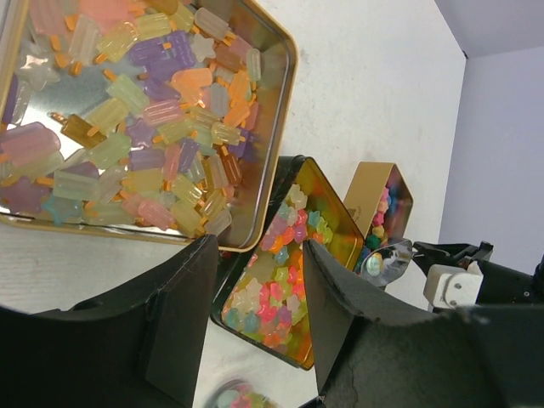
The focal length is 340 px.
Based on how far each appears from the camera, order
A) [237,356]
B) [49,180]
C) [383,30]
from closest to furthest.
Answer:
1. [49,180]
2. [237,356]
3. [383,30]

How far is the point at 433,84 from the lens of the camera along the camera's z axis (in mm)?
677

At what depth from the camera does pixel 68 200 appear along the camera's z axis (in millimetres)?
202

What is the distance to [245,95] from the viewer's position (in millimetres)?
297

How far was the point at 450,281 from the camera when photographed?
1.162 feet

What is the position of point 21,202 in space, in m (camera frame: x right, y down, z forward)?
(-0.138, -0.003, 0.184)

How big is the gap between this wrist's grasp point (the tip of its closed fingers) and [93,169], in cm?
13.3

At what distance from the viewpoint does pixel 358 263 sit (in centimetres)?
42.0

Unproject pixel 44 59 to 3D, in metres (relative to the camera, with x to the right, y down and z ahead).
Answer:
(-0.130, -0.085, 0.190)

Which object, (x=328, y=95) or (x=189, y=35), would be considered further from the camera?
(x=328, y=95)

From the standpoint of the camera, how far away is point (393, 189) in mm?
541

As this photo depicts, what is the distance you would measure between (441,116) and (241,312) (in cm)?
65.1

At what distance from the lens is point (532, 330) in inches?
1.23

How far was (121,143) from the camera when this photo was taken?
22.7 cm

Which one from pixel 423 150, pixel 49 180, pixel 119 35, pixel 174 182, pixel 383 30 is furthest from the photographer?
pixel 423 150

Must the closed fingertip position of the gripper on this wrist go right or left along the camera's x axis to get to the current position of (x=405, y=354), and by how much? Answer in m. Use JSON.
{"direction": "right", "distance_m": 0.023}

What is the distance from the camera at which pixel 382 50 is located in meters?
0.502

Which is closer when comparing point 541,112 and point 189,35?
point 189,35

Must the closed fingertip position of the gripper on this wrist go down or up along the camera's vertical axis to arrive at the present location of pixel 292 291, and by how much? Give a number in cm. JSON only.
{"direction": "down", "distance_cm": 8.0}

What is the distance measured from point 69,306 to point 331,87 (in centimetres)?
36.1

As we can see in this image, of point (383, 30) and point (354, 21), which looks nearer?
point (354, 21)

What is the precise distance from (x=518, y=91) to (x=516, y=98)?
0.017 m

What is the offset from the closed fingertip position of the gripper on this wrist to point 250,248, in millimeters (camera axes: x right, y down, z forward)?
(-11, 15, 116)

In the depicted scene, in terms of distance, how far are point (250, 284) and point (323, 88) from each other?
24.6 cm

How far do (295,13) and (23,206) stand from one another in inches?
12.28

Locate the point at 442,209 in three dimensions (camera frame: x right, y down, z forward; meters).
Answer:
(0.428, 0.004, 0.826)

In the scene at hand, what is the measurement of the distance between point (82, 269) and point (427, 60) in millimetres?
684
